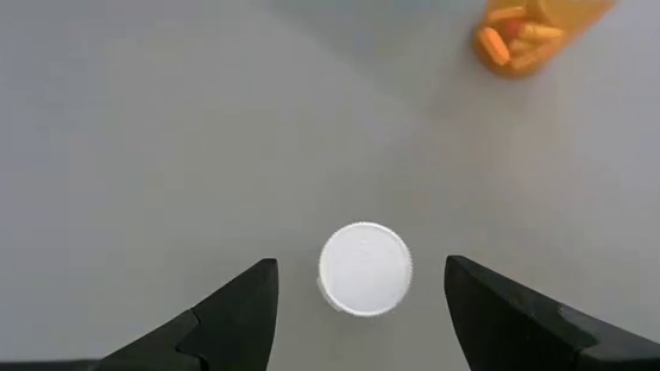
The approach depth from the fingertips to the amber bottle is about eight centimetres.
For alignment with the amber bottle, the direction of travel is right.
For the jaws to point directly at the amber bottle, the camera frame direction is up.
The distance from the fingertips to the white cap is one centimetre.
